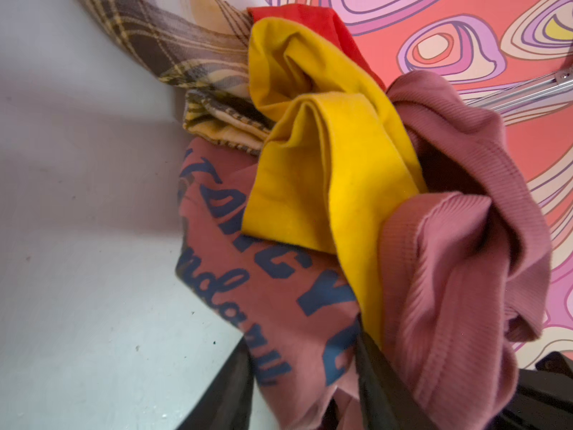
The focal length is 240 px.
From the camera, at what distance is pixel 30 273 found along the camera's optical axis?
0.411ft

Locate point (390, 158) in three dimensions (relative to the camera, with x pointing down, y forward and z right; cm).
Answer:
(-2.1, 9.2, 4.2)

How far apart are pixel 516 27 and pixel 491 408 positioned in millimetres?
640

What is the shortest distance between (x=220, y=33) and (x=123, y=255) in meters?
0.154

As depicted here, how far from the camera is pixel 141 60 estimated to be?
6.13 inches

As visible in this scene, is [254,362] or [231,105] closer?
[254,362]

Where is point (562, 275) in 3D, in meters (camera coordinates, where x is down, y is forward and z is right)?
(0.125, 0.481, 0.607)

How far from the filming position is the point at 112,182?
0.511 ft

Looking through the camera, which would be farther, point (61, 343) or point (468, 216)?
point (61, 343)

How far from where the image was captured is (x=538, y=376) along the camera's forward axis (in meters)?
0.139

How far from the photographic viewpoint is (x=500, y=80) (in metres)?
0.543

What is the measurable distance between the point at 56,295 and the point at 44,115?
0.088 meters

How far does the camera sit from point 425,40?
0.440 metres

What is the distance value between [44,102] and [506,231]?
0.235m

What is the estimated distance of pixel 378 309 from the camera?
89 mm

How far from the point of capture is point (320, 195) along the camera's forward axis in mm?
92

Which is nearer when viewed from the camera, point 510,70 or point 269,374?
point 269,374

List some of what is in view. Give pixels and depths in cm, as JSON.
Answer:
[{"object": "yellow cloth", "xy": [331, 167], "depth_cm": 7.8}]
